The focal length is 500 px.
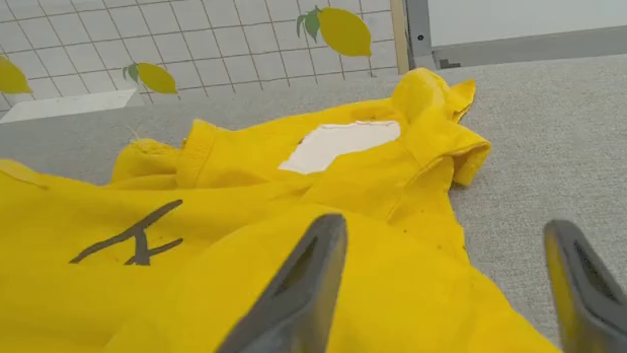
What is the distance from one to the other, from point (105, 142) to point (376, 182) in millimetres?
227

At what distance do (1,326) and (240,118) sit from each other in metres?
0.19

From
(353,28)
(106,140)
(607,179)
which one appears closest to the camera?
(607,179)

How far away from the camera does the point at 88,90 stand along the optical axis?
3.094ft

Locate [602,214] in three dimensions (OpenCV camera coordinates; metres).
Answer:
(0.138, 0.018, 0.218)

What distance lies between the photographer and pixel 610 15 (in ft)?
3.04

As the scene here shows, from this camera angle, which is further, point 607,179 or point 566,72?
point 566,72

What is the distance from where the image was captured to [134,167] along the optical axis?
26.5 centimetres

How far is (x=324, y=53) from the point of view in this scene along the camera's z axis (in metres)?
0.85

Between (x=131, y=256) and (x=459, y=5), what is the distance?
88.7 cm

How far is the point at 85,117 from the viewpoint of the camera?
40.2 centimetres

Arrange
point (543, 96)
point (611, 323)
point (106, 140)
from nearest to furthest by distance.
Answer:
point (611, 323) < point (543, 96) < point (106, 140)

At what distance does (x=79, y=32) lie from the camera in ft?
2.88

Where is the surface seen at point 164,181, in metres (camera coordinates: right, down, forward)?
(-0.069, 0.002, 0.257)

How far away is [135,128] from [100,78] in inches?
24.10

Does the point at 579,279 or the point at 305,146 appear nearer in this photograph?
the point at 579,279

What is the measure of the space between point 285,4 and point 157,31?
0.688ft

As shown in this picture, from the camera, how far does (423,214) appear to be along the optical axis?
0.681 ft

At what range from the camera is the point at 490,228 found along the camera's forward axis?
224 mm

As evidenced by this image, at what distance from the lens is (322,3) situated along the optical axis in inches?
31.46

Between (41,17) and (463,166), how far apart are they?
828 mm

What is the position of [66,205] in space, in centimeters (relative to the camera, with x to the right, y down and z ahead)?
(-10.9, 1.3, 25.2)

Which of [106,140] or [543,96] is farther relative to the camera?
[106,140]
